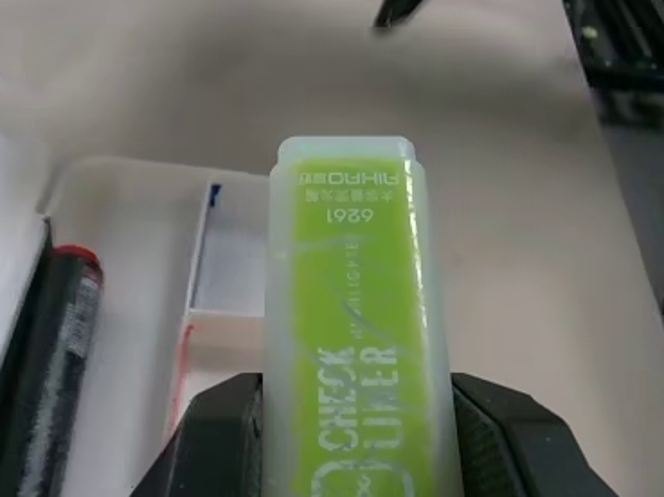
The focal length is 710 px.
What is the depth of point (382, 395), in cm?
8.7
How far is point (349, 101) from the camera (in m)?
0.285
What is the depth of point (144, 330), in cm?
20.6
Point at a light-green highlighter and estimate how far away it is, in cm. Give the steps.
Pixel: (360, 452)
Edges: (265, 456), (457, 456)
Span in the image = 457 - 265 = 192 px
Physical span ~ 2.3 cm
Distance = focal length * physical span / span in the image = 710 * 2.3 / 192 = 8.5 cm
